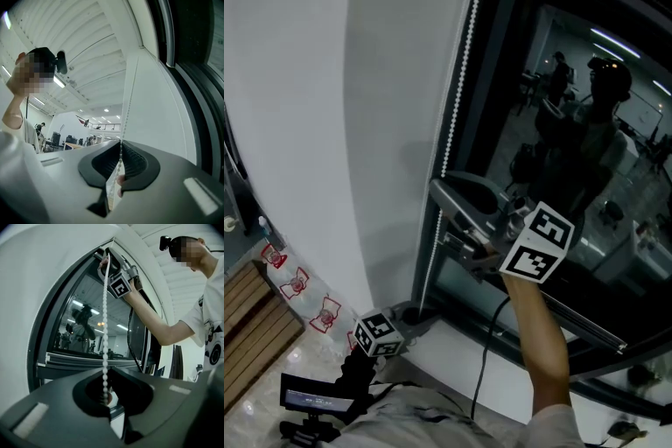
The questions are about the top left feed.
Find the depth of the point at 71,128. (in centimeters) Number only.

421.4

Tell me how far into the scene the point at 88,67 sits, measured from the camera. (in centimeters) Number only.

126.2

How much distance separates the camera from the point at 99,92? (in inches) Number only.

75.4

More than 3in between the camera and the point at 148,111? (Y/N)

Y

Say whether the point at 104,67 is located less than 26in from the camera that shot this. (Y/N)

N

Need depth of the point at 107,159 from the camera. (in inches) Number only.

3.0

